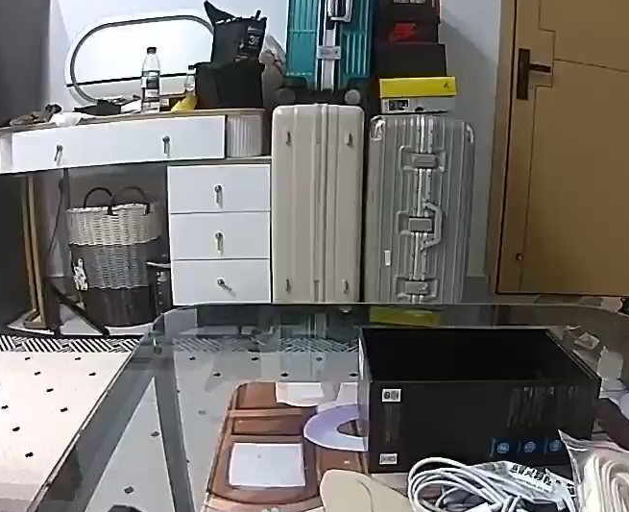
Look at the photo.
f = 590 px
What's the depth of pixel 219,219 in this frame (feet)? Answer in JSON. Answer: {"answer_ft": 6.3}
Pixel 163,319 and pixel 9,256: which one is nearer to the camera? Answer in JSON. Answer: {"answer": "pixel 163,319"}
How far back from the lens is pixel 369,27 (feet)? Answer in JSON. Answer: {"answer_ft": 6.0}
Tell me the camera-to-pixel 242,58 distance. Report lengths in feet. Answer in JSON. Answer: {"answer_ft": 6.1}
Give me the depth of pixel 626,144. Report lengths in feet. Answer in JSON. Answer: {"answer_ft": 7.5}
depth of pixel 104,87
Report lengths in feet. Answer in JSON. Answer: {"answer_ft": 7.2}
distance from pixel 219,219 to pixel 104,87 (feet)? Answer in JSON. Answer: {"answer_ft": 2.6}
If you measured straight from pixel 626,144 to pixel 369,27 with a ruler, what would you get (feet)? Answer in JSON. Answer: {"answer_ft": 4.2}
